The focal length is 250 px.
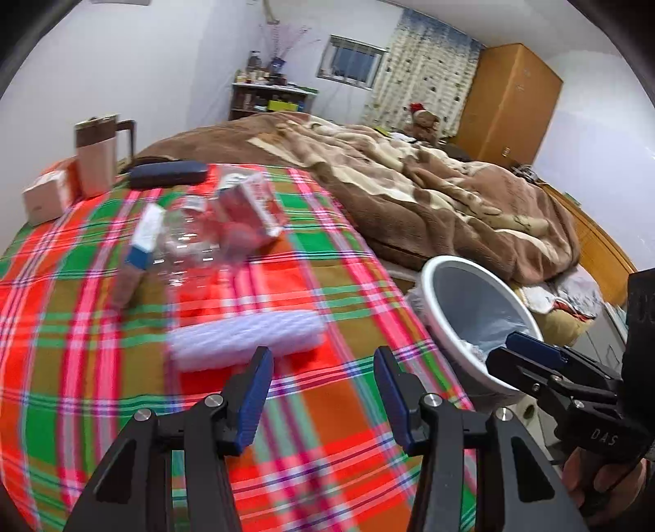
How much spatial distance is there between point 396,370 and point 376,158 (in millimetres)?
1068

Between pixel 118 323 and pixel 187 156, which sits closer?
pixel 118 323

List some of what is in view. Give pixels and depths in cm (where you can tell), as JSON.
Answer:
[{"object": "dark case", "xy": [168, 174], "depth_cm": 32.0}, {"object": "wooden wardrobe", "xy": [512, 102]}, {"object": "plaid tablecloth", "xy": [102, 348]}, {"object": "blue-and-white box", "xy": [141, 242], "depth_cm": 16.1}, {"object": "brown blanket", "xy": [430, 184], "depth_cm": 91.5}, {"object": "red-and-white carton", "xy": [252, 209], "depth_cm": 23.5}]

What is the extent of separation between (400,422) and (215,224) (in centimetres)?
22.5

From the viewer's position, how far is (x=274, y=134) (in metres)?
0.779

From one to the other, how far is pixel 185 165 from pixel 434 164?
3.266 feet

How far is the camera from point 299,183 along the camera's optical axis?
0.429 metres

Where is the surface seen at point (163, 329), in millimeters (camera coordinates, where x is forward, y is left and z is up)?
(169, 128, -34)

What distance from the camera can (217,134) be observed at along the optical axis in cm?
56.9

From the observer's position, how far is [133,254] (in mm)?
149

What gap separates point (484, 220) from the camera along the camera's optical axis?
2.694 ft

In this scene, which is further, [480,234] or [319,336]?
[480,234]

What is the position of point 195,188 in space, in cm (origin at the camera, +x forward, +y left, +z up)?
(33.7, 20.3, 15.5)

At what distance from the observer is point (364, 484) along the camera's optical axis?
5.00 inches

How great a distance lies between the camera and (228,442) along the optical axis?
62mm

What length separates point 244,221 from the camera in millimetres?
238

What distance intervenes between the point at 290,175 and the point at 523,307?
0.488m
